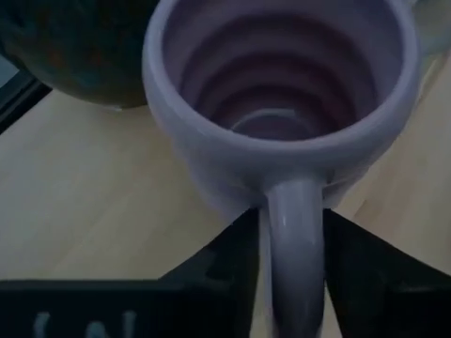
Query: If a card slides sideways across the lens and the dark brown mug near column 74, row 47 is still visible after the ribbed lavender mug near column 277, row 112 is hidden, which side did the card come from, left or right?
Result: right
Query: Were the photo printed and hung upside down on a wall, which of the dark brown mug near column 74, row 47 or the ribbed lavender mug near column 277, row 112 would be seen nearer the floor?
Result: the dark brown mug
Query: If this image had been mistakenly mirrored left-to-right, on which side of the ribbed lavender mug near column 277, row 112 would the dark brown mug near column 74, row 47 appear, right or left?
Result: right
Query: Cropping away the lower part of the picture bit by bit, which of the dark brown mug near column 74, row 47 or the ribbed lavender mug near column 277, row 112 is the last to remain?
Result: the dark brown mug
